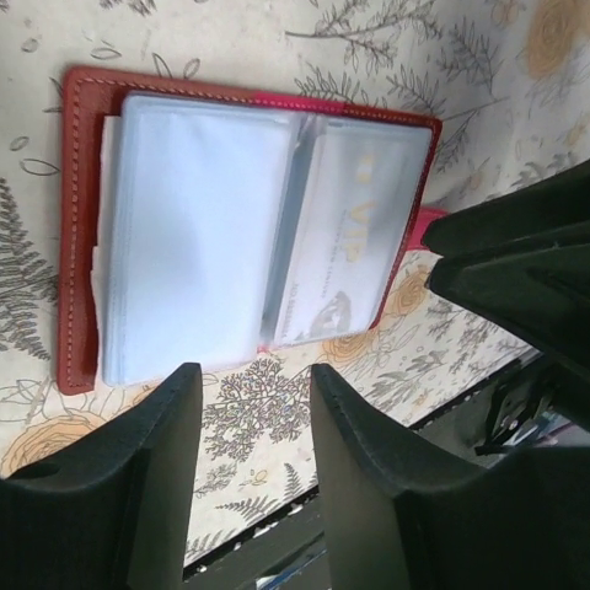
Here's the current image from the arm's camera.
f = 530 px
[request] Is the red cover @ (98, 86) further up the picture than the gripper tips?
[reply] Yes.
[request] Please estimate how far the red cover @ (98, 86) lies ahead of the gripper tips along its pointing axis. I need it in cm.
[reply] Projected onto the approach axis, the distance from the fingertips to the red cover @ (98, 86) comes to 5.4 centimetres.
